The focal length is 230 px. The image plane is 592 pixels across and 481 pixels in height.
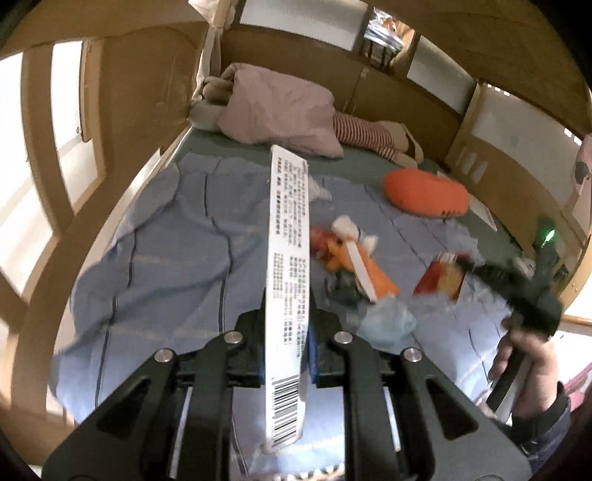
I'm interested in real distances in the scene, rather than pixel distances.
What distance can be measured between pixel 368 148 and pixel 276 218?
1140 millimetres

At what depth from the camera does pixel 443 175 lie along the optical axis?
4.224 ft

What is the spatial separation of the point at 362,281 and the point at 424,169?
3.988ft

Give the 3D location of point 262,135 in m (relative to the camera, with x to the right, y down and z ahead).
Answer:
(-0.080, -0.348, 0.705)

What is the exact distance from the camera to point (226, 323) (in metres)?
0.270

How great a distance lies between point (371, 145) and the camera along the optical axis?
3.371 ft

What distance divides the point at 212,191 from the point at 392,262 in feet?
1.362

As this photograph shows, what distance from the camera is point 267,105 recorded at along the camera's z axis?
70.0cm

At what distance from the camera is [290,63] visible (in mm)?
984

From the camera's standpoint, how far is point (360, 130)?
3.225 feet

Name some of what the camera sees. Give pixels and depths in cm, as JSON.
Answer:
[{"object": "red wrapper", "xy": [437, 278], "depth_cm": 25.7}, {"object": "pale blue crumple", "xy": [384, 322], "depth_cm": 29.3}, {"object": "blue blanket", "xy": [177, 259], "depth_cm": 31.9}, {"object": "long white box", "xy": [289, 229], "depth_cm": 9.2}, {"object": "striped soft toy", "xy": [363, 133], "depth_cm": 99.1}]

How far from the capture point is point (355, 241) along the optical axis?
0.379 m

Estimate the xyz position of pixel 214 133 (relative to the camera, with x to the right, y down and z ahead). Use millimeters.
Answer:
(-261, -384, 735)

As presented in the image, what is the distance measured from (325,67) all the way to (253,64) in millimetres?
409

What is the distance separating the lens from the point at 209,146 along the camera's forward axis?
641mm

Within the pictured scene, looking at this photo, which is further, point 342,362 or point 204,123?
point 204,123

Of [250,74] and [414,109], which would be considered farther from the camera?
[414,109]

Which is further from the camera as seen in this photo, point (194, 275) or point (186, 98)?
point (186, 98)
